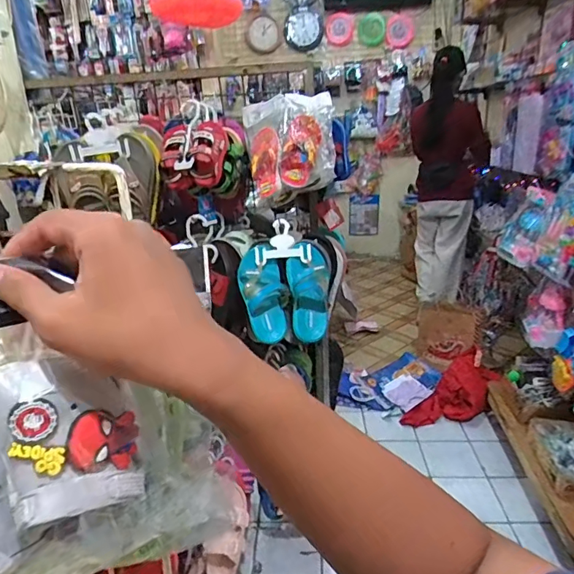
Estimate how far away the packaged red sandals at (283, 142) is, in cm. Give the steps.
Opposite edges: (281, 94), (281, 205)
Real size ~ 21.6 cm
Size in the image = 205 - 94 = 111 px
Focal length ~ 470 px
Distance from the camera = focal length * real size / size in the image = 470 * 21.6 / 111 = 91.5 cm
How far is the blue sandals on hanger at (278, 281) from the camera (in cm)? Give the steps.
Opposite edges: (279, 218), (278, 342)
Real size ~ 24.7 cm
Size in the image = sqrt((279 - 278)**2 + (342 - 218)**2) = 124 px
Distance from the camera = focal length * real size / size in the image = 470 * 24.7 / 124 = 93.6 cm
